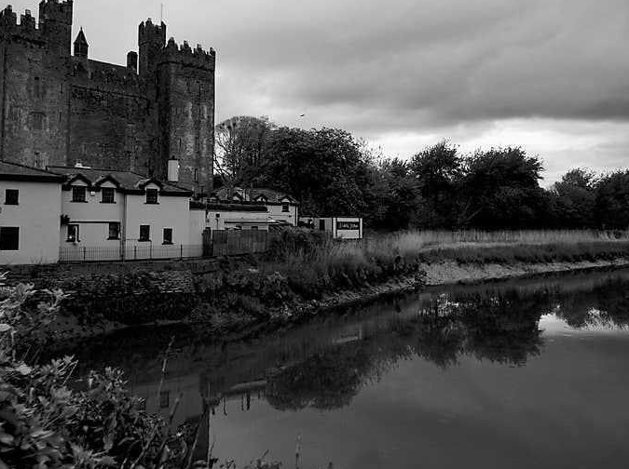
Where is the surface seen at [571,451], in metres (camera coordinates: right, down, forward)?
(5.39, 4.57, 10.52)

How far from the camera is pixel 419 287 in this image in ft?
122

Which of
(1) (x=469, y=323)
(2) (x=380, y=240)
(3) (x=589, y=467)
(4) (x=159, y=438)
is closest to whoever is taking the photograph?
(4) (x=159, y=438)

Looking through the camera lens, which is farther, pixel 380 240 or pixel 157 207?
pixel 380 240

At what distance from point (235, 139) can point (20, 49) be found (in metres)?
27.9

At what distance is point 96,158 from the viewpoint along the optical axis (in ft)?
142

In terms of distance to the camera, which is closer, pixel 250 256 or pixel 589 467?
pixel 589 467

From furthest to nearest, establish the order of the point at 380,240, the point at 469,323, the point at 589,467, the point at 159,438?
the point at 380,240 → the point at 469,323 → the point at 589,467 → the point at 159,438

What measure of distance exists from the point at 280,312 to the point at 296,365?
830 cm

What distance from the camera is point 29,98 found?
3788 centimetres

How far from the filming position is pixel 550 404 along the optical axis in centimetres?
1341

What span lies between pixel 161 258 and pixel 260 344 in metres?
9.25

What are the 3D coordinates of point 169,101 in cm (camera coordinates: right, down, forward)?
(-1396, -1274, 4657)

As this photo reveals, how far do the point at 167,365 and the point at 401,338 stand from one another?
1006 centimetres

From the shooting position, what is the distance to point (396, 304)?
29972 mm

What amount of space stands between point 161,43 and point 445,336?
4188cm

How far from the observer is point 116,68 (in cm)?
4560

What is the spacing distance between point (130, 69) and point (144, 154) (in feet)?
27.3

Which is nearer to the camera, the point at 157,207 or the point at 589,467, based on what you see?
the point at 589,467

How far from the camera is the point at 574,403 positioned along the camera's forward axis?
13412 mm

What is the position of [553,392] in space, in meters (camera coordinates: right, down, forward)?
(6.87, 4.56, 14.43)

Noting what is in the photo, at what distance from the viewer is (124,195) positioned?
2633cm

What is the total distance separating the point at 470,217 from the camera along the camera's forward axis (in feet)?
201
